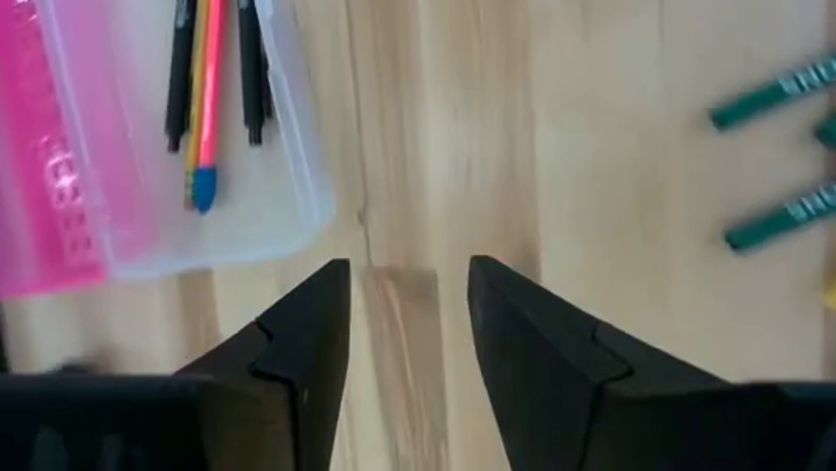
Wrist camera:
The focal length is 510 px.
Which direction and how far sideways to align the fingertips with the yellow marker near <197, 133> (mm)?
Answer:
96 left
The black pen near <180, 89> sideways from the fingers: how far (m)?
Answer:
0.105 left
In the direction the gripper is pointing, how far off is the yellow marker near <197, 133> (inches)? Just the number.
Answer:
6.1
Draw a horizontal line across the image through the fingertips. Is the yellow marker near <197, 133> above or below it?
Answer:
above
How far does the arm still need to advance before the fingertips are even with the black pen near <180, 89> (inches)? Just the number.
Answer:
6.4
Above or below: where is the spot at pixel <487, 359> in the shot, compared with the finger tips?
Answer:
below
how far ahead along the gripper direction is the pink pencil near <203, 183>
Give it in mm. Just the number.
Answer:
147
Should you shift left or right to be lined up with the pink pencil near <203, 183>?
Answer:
left
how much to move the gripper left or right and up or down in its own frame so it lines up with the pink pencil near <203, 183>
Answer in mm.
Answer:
93 left, 27 down
